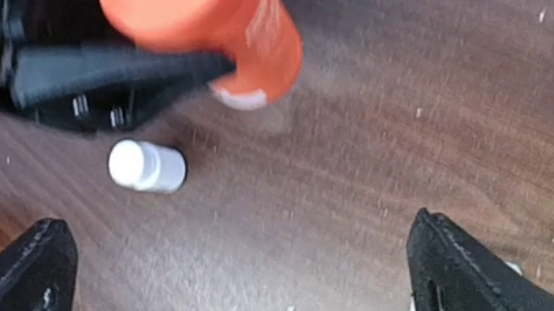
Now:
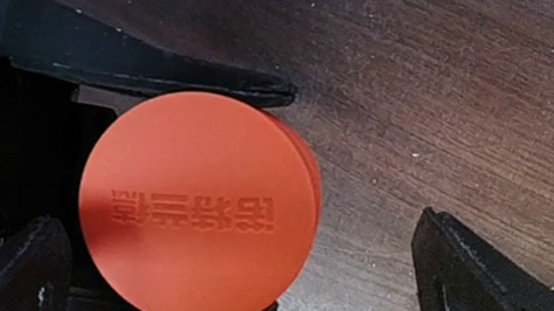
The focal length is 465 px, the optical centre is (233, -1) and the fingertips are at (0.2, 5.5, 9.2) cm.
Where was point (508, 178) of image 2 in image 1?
[503, 130]
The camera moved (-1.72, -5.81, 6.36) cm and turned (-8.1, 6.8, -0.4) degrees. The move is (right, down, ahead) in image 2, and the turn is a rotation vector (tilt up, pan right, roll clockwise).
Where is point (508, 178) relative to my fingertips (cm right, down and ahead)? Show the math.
In image 1: (503, 130)
Lens distortion: too large to triangulate
Estimated depth ≈ 22.6 cm
Right of the camera ≈ 16.1 cm
Down from the camera ≈ 10.5 cm
Offset = (right, down, depth) - fingertips = (16.1, 10.5, 22.6) - (0.2, 5.5, 9.2) = (15.9, 5.0, 13.4) cm
Between the fingers? no
